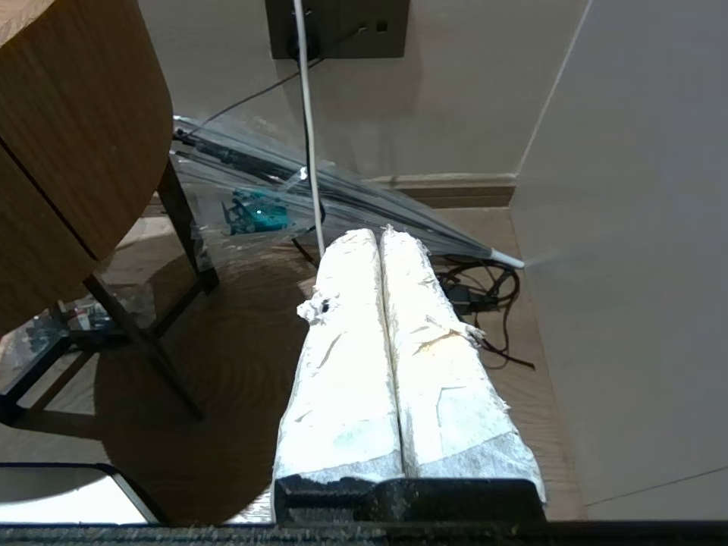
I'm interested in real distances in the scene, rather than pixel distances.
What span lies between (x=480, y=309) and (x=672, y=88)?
42.2 centimetres

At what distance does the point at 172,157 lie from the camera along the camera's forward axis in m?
0.747

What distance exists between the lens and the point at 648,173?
507mm

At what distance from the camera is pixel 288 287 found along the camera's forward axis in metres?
0.853

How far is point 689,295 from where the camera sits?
0.457 m

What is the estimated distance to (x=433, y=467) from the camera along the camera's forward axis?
0.218ft

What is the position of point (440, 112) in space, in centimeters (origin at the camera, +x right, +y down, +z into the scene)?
(11.4, -24.1, 74.2)

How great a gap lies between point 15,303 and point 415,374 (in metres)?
0.320

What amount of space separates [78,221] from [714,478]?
0.549 m

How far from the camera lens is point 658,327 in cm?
50.2

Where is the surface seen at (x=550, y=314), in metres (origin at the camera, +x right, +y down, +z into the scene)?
(0.280, 0.063, 0.754)

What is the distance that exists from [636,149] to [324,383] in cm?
55.5

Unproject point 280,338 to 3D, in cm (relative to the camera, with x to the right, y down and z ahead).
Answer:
(-14.0, 10.9, 80.6)

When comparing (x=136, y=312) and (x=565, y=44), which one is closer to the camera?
(x=565, y=44)

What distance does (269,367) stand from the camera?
782 mm

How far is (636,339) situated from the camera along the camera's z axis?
540 mm

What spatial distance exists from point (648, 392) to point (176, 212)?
0.602 m

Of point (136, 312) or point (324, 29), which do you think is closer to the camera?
point (324, 29)

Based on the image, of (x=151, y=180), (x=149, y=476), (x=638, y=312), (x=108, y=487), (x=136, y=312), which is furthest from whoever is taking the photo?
(x=136, y=312)

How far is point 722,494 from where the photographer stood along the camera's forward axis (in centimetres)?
43.0

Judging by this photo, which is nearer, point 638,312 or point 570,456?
point 638,312

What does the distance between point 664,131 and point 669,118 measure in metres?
0.013

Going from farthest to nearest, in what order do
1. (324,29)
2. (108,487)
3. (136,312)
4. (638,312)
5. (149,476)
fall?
(136,312) > (149,476) > (324,29) > (638,312) > (108,487)
